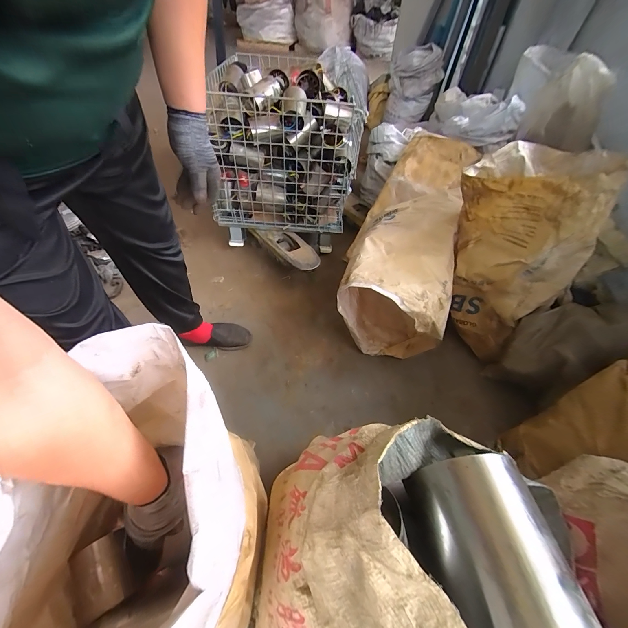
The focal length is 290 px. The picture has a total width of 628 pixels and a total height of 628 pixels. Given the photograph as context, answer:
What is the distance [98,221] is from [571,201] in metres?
1.124

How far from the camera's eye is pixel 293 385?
3.248ft

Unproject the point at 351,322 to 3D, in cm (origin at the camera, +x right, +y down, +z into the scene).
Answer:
(12.8, 3.0, 97.6)

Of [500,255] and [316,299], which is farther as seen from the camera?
[316,299]

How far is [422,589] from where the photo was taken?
8.46 inches

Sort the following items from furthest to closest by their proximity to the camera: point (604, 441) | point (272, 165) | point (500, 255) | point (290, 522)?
point (272, 165)
point (500, 255)
point (604, 441)
point (290, 522)

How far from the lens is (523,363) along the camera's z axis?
0.932 m

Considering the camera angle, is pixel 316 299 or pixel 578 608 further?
pixel 316 299

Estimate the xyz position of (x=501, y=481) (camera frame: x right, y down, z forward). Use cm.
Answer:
(19.1, 17.1, 29.2)

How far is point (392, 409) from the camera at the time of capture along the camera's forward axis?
942 millimetres

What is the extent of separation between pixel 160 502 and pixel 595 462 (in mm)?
625

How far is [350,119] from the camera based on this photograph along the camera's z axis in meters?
1.099

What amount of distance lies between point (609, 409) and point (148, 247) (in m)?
1.133

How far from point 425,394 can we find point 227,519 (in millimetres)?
824

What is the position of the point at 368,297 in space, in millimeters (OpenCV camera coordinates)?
(231, -68, 1217)

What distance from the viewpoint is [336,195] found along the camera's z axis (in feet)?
4.114

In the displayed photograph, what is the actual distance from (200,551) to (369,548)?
149 mm

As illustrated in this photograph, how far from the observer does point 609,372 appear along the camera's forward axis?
28.33 inches

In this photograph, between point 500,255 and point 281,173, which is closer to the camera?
point 500,255

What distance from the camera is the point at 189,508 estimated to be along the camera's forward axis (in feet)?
0.912

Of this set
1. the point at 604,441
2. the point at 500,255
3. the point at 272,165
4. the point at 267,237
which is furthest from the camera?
the point at 267,237

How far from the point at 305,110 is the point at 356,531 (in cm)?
123.8

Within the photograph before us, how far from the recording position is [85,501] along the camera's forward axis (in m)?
0.516
